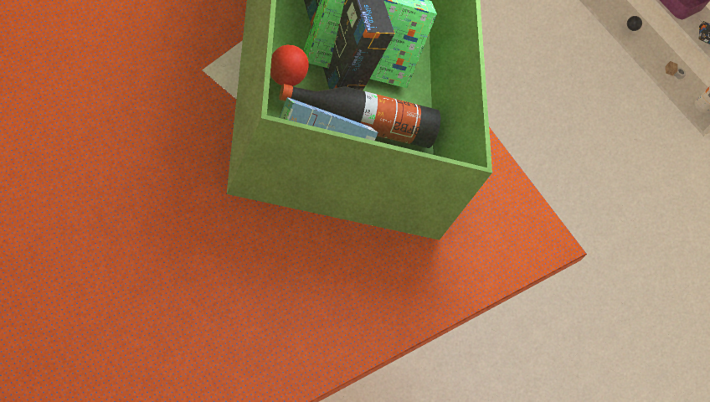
Depth order question: does pixel (488, 82) come after the bottle @ (374, 112) going away from the camera? (yes/no)
yes

How far are the bottle @ (374, 112) and pixel (418, 140) from each other?
0.10 meters

what is distance of pixel (256, 110) to the camera
1.74 meters

How far back from the lens is pixel (282, 176)?
1.81 meters

Could you tell me how far apart pixel (341, 108) and pixel (488, 82) really are?
1.77 meters

What's the depth to pixel (685, 48)?
4.14 meters

